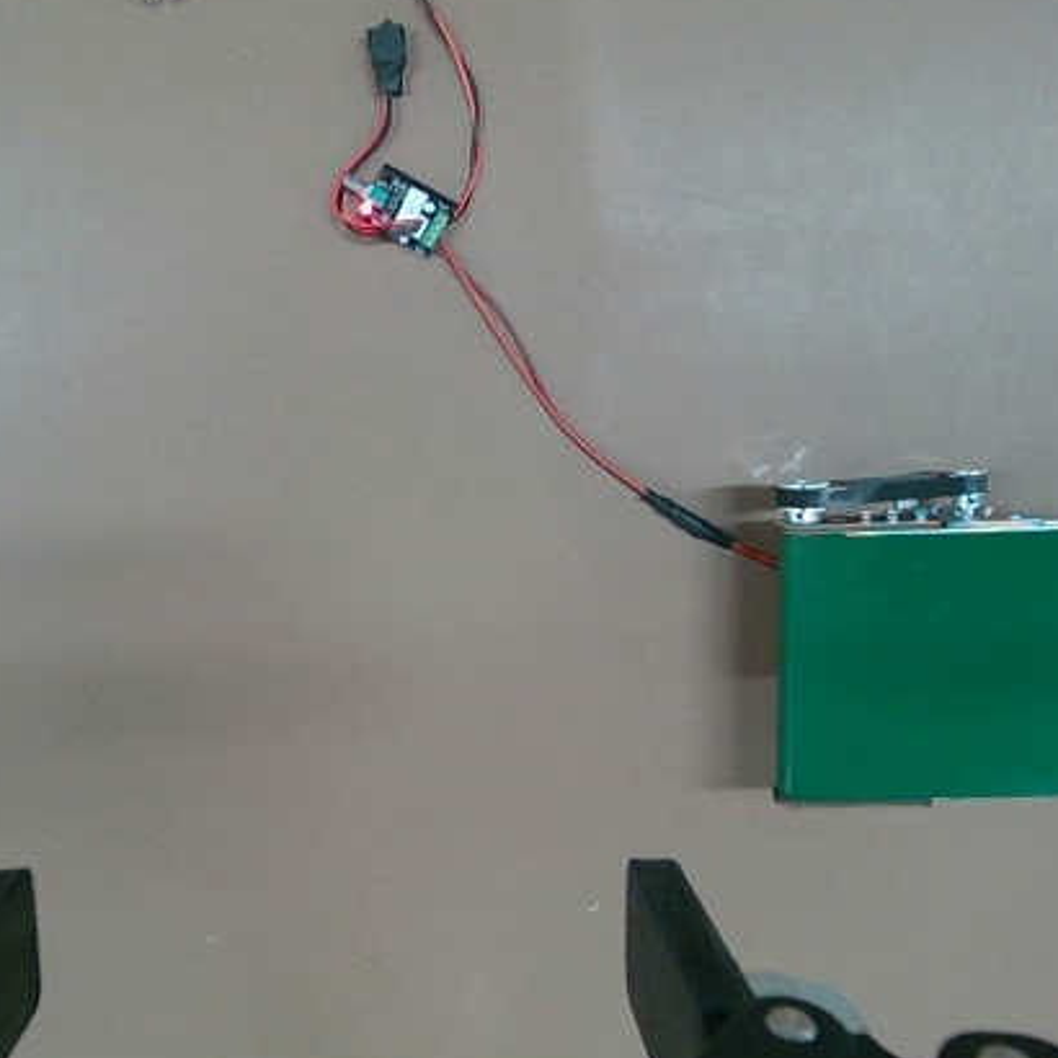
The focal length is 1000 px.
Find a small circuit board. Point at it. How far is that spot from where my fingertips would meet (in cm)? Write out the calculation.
Where the fingertips would meet: at (337, 887), depth ≈ 16.4 cm
Small circuit board: at (419, 212), depth ≈ 57.0 cm
Ahead = object depth − fingertip depth = 57.0 − 16.4 = 40.6 cm
Right of the fingertips ≈ 2.1 cm
Down from the fingertips ≈ -23.1 cm
Distance = √(ahead² + right² + down²) = √(40.6² + 2.1² + (-23.1)²) = 46.8 cm
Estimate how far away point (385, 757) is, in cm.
63.0
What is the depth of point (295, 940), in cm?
65.2
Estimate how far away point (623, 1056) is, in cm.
65.1
